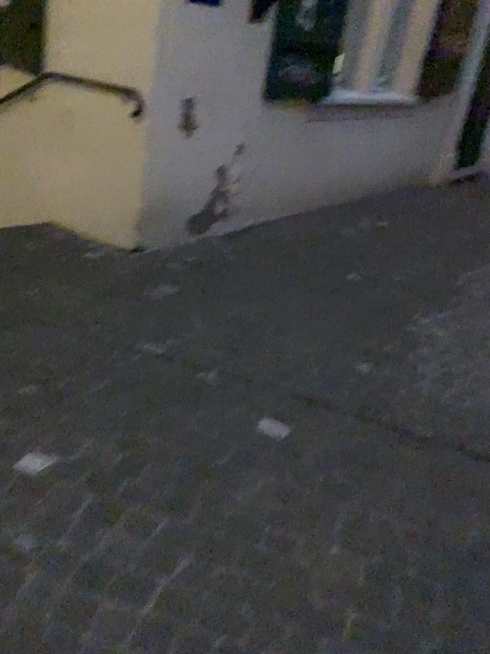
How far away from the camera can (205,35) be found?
143 inches

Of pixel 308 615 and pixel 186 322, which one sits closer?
pixel 308 615

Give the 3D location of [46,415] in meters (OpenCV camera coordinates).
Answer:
(-0.67, 0.30, 2.25)

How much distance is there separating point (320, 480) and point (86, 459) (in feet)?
2.52

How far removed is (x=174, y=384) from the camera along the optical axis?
2583 millimetres

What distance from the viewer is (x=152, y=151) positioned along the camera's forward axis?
3.60m

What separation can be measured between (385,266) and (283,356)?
1.84 metres

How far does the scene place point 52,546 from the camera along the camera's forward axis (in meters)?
1.73

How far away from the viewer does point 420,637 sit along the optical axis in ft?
5.57

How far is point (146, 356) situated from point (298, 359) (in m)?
0.71

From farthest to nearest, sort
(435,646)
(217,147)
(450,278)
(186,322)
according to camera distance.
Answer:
(450,278)
(217,147)
(186,322)
(435,646)

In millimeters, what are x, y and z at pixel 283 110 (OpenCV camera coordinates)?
(266, -1517, 4568)

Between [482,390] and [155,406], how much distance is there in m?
1.62

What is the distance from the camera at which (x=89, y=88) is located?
355 cm

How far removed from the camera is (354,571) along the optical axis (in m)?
1.86

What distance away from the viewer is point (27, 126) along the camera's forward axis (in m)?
3.96

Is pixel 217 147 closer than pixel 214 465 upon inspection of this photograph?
No

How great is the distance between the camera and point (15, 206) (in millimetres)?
4169

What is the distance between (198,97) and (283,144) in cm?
112

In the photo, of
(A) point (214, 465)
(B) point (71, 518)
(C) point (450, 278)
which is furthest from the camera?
(C) point (450, 278)

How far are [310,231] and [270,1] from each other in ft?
5.37

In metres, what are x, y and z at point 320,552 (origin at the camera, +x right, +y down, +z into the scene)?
(0.22, 0.65, 1.91)
